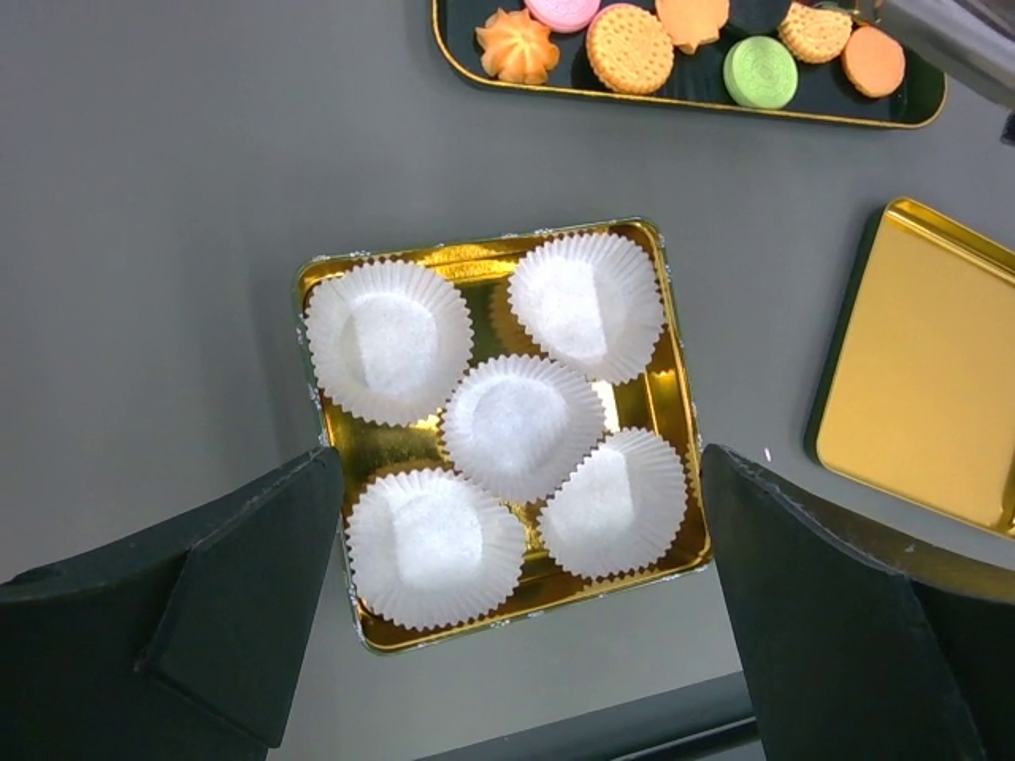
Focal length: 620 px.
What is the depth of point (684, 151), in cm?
35.5
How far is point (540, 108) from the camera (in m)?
0.34
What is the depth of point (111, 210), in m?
0.29
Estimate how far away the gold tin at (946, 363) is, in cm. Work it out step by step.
True span ~ 17.5 cm
Edges: (906, 498), (984, 239)
Span in the image = sqrt((984 - 906)**2 + (498 - 239)**2) = 270 px
Depth = focal length * true span / span in the image = 620 * 17.5 / 270 = 40.2 cm
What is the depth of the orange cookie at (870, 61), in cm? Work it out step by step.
True span ~ 4.1 cm
Edges: (847, 46), (901, 82)
Span in the image = sqrt((901 - 847)**2 + (82 - 46)**2) = 65 px
Depth = focal length * true span / span in the image = 620 * 4.1 / 65 = 39.1 cm
